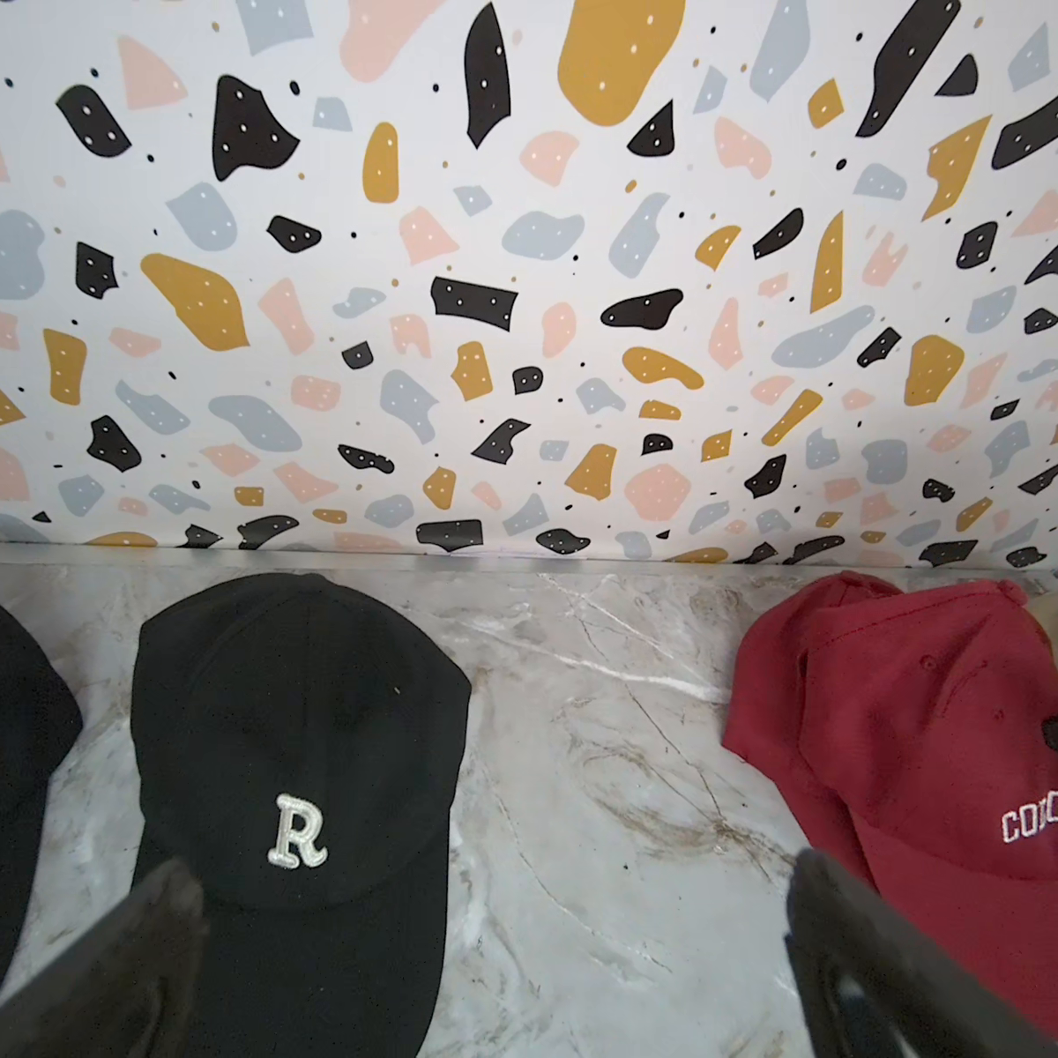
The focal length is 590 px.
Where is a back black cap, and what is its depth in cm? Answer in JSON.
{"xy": [294, 733], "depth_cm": 28.6}
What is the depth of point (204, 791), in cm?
29.0
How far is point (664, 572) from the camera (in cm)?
51.4
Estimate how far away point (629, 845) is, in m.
0.364
